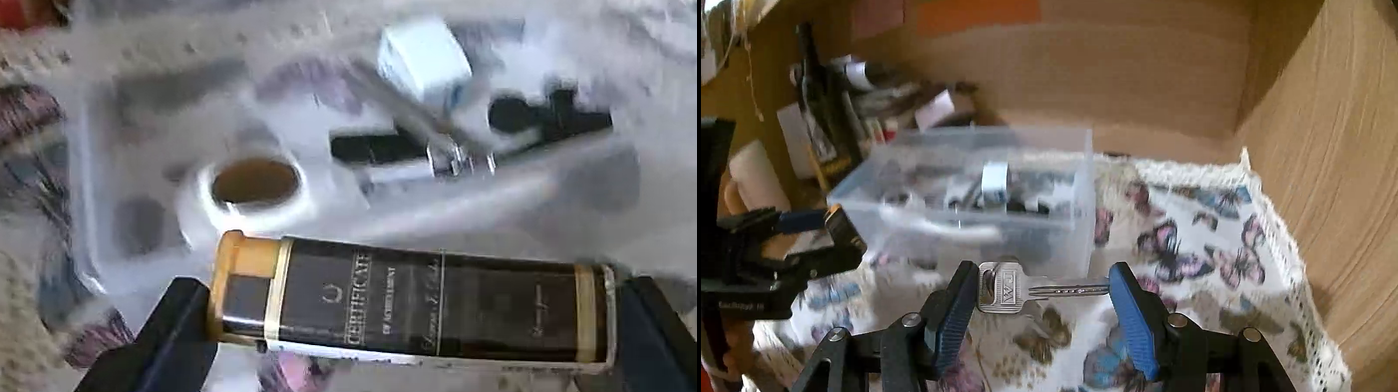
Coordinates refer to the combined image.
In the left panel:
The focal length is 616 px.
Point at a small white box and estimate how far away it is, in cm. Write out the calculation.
Position in the image: (424, 62)
Endpoints: (388, 27), (456, 87)
Size in pixels = √((456 − 388)² + (87 − 27)²) = 91 px
Real size ≈ 4.1 cm
Depth = focal length × real size ÷ size in pixels = 616 × 4.1 ÷ 91 = 27.8 cm
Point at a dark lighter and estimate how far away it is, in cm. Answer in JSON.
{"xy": [415, 301], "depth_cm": 11.1}
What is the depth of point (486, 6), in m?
0.361
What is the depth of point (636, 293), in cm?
10.4
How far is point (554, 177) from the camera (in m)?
0.180
